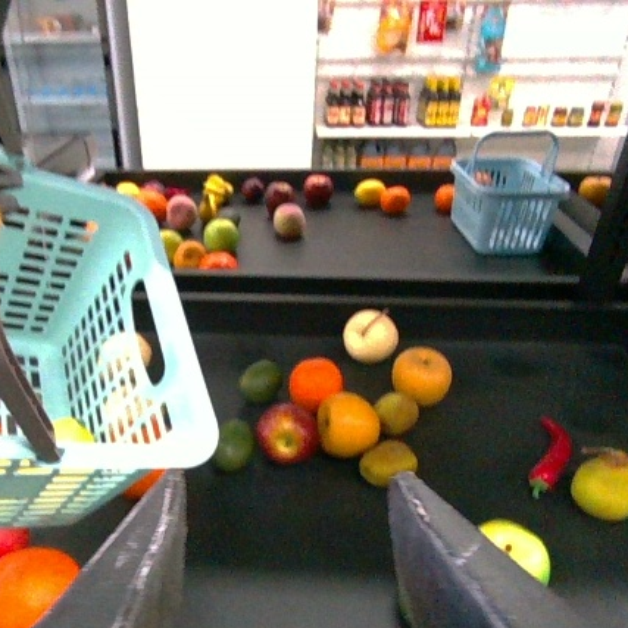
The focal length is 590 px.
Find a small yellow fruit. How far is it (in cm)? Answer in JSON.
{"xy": [71, 430], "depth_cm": 52.2}
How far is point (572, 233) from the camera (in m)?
1.286
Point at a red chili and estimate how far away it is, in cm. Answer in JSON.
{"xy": [552, 455], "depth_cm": 74.7}
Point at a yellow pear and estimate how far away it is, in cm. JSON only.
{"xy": [606, 487], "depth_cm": 65.8}
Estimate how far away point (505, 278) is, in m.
1.078
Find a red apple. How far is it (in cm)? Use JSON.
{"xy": [283, 433], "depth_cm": 73.4}
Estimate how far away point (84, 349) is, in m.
0.567
